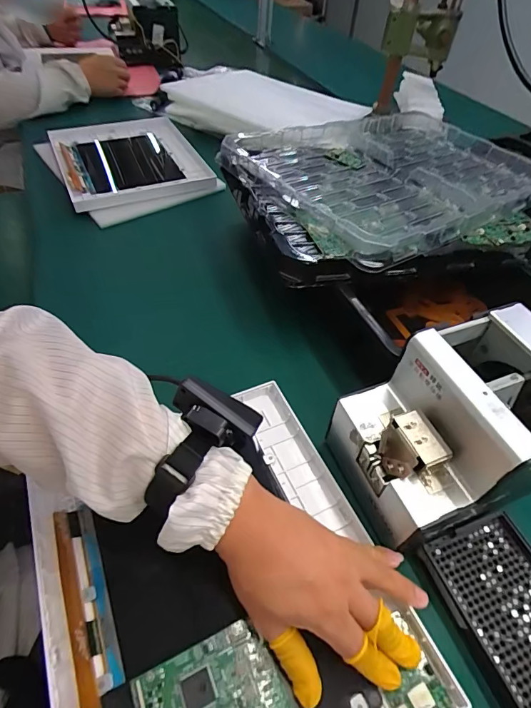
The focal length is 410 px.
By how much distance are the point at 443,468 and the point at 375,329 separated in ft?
0.534

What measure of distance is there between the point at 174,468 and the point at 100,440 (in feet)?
0.176

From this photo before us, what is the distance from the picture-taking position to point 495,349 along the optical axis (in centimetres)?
36.6

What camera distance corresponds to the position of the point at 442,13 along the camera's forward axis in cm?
95.1

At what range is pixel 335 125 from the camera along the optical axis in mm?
769

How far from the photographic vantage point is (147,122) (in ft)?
3.732

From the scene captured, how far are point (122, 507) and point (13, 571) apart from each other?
0.375 metres

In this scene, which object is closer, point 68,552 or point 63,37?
point 68,552

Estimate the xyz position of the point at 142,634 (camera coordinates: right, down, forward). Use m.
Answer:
(-0.123, 0.280, 0.404)

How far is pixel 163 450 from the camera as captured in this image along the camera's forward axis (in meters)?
0.284

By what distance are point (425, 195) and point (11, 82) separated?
1089 mm

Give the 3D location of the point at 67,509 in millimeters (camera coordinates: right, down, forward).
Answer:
(-179, 140, 367)

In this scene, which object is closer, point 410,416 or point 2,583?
point 410,416

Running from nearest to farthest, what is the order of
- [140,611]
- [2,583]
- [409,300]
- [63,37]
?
[140,611] < [2,583] < [409,300] < [63,37]

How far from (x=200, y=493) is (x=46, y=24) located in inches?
93.88

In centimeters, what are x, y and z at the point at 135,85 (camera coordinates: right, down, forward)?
(-56.5, -117.1, 176.8)

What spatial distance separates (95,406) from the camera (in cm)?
27.7

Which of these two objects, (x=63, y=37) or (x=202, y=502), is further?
(x=63, y=37)

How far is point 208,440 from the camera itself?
300mm

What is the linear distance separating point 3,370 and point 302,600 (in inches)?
9.78

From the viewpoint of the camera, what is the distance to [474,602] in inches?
12.93

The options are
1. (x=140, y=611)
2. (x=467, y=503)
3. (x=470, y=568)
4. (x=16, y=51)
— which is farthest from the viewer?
(x=16, y=51)

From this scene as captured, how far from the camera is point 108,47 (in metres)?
1.694
